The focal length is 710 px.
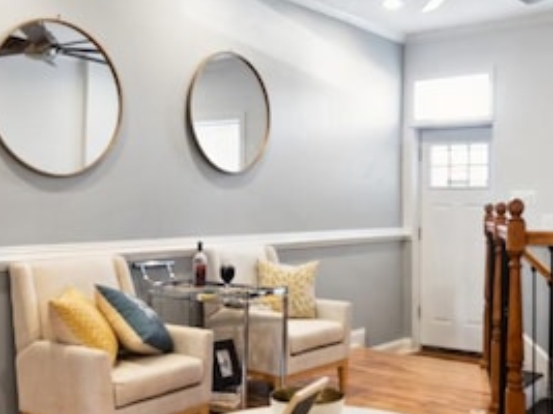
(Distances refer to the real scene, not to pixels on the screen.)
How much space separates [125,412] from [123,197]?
1352 mm

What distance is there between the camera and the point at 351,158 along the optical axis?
5.85m

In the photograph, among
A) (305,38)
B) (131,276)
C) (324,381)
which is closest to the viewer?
(324,381)

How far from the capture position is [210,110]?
181 inches

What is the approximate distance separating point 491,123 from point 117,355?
384 cm

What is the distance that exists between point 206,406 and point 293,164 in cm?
216

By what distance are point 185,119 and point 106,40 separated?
709mm

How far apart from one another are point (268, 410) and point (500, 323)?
5.15 ft

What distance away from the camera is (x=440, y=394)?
464 centimetres

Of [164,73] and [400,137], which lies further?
[400,137]

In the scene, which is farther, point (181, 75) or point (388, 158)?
point (388, 158)

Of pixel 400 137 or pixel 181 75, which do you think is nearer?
pixel 181 75

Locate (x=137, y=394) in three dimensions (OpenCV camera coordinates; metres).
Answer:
(-0.62, 0.84, 3.22)

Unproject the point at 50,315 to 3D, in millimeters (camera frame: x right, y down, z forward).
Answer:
(-1047, 506, 3375)

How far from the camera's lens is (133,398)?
3.21 meters

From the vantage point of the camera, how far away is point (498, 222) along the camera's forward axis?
3.84m

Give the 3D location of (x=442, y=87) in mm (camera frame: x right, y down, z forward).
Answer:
(1477, -1059, 6292)

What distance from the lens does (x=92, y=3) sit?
12.9 ft

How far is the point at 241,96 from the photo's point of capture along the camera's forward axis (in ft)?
15.9

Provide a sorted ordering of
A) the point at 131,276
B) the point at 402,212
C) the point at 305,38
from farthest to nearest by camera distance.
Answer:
the point at 402,212 → the point at 305,38 → the point at 131,276

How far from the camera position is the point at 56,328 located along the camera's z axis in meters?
3.35

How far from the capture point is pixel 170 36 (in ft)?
14.3

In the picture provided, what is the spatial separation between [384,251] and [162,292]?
2701 millimetres
